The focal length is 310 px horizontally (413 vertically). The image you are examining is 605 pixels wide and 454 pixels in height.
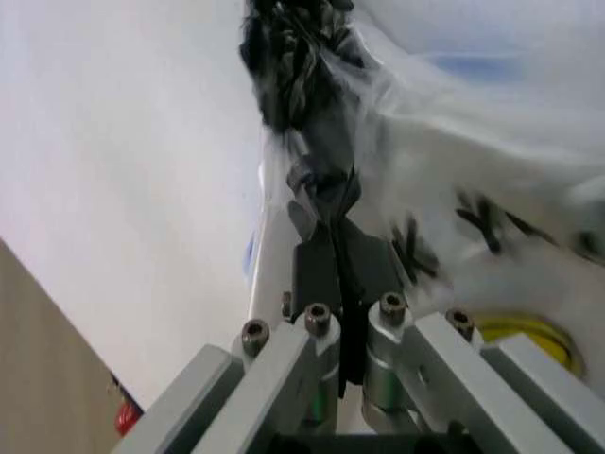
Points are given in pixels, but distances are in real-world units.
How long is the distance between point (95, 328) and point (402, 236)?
68.9 centimetres

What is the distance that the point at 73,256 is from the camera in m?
0.55

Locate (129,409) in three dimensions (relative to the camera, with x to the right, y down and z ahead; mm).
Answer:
(-455, 359, 805)

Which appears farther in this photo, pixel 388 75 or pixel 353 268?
pixel 388 75

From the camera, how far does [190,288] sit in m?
0.42

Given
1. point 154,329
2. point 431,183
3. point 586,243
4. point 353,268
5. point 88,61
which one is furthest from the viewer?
point 154,329

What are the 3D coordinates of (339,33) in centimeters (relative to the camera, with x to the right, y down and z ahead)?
(2.2, -8.2, 17.3)

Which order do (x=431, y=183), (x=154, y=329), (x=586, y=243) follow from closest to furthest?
1. (x=586, y=243)
2. (x=431, y=183)
3. (x=154, y=329)

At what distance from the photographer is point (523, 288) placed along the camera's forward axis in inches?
7.38

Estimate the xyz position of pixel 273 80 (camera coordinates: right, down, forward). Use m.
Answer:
(-0.017, -0.068, 0.188)

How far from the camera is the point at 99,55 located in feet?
1.02

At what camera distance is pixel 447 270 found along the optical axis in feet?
0.68

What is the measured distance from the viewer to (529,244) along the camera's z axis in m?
0.17

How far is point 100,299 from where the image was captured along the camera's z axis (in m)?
0.57

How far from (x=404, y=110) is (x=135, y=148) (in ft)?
0.98

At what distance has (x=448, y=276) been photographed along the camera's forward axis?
21.0 centimetres

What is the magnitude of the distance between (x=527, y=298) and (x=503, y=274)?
18 mm

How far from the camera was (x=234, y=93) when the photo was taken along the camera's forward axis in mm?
260

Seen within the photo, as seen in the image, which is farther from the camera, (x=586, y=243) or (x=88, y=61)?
(x=88, y=61)

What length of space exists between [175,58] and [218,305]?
23.2 cm

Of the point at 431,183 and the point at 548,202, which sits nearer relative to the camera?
the point at 548,202

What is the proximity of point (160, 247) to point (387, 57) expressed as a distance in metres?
0.35

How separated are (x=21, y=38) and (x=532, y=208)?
50.8 centimetres
